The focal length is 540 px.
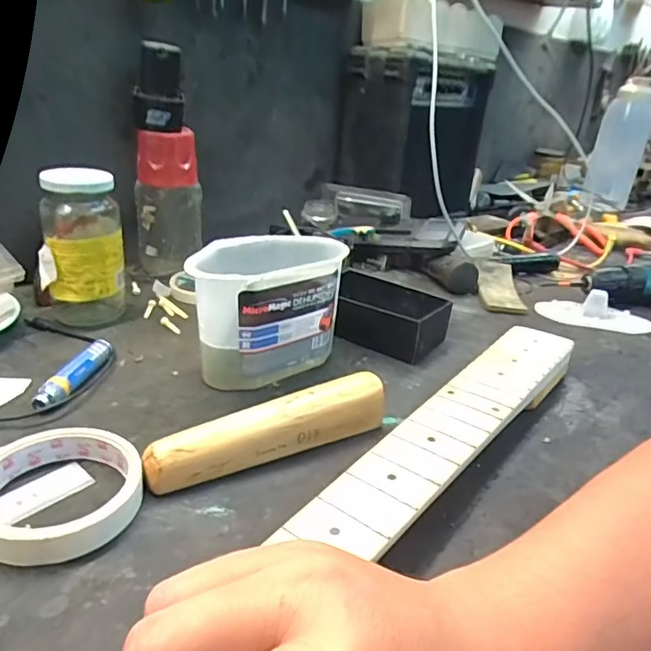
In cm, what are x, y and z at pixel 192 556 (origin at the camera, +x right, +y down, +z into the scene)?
(-7.1, 12.3, 28.8)

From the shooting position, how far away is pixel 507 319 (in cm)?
61.0

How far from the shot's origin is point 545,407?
1.466 feet

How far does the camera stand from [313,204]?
82.7 cm

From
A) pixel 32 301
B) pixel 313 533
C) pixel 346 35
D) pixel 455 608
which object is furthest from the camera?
pixel 346 35

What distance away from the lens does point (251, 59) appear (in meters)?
0.678

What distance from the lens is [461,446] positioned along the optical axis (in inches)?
13.61

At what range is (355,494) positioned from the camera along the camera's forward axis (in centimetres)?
30.0

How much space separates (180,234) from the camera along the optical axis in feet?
2.045

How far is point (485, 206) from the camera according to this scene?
1064 millimetres

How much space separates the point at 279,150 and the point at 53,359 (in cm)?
44.7

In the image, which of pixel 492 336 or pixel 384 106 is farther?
pixel 384 106

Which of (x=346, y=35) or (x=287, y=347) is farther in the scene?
(x=346, y=35)

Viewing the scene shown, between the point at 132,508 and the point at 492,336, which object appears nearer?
the point at 132,508

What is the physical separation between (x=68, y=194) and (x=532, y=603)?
0.451m

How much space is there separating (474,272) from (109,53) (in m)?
0.467

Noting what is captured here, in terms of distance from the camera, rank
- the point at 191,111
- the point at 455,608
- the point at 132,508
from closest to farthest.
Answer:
the point at 455,608 < the point at 132,508 < the point at 191,111

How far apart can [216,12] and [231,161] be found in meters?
0.174

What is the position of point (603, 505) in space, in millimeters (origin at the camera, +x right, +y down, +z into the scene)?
(132, 85, 256)

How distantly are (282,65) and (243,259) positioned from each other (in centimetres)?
38.1

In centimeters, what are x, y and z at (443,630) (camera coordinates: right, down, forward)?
(3.9, 10.1, 17.9)

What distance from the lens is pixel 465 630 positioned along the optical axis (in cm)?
18.8
